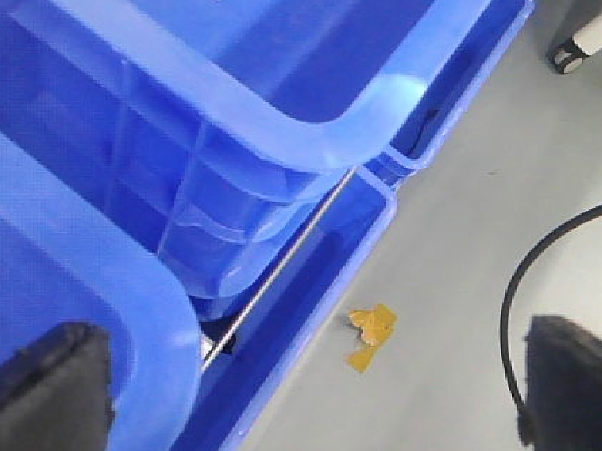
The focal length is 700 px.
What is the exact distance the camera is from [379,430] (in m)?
1.072

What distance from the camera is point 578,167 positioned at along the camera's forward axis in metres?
1.376

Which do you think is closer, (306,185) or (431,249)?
(306,185)

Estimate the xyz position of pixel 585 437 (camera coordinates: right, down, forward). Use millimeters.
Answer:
(37, 28, 93)

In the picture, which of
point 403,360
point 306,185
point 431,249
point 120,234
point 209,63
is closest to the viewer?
point 120,234

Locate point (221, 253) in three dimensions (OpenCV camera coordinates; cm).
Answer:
(-3.1, 1.1, 26.8)

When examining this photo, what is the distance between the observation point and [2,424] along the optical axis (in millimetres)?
79

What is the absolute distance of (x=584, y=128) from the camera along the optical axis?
1416mm

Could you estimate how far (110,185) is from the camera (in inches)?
10.34

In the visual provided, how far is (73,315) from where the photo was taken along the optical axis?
0.180 metres

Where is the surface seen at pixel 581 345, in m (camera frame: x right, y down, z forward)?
(0.038, 0.016, 0.095)

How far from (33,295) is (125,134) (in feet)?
0.205

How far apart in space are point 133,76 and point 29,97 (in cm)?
6.6

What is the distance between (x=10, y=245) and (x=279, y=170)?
0.077 m

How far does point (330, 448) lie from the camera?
104.6 centimetres

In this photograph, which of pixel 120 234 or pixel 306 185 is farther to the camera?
pixel 306 185

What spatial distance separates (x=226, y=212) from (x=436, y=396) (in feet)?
3.120

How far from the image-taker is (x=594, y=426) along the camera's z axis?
0.297ft

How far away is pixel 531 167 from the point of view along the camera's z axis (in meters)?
1.346

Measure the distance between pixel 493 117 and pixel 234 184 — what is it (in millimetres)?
1238

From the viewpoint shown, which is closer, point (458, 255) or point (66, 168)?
point (66, 168)

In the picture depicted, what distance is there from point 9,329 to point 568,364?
20.4 cm

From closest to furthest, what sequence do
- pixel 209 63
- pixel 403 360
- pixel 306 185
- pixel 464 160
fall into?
pixel 209 63, pixel 306 185, pixel 403 360, pixel 464 160
